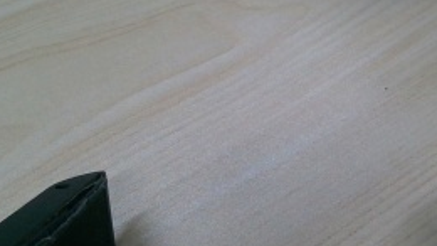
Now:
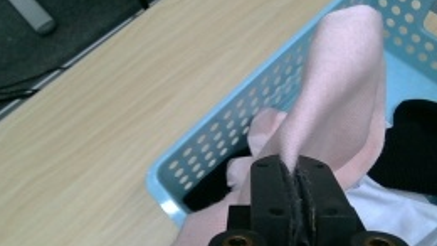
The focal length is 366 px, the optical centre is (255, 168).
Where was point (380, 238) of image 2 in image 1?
on the gripper
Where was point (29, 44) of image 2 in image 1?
out of view
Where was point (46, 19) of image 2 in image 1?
out of view
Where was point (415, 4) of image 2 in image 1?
out of view
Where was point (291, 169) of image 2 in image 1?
moved
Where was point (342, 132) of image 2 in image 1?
out of view
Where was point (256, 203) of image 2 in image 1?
on the gripper
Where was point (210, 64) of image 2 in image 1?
out of view
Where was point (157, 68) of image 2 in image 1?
out of view
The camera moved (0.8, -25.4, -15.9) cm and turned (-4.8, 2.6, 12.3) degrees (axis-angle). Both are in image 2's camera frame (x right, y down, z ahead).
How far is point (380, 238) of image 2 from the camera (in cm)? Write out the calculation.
Match in image 1: it moves with the camera, so can't triangulate
Depth ≈ 7.5 cm
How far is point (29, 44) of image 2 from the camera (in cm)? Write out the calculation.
Match in image 1: out of view, so can't triangulate
Depth ≈ 127.5 cm
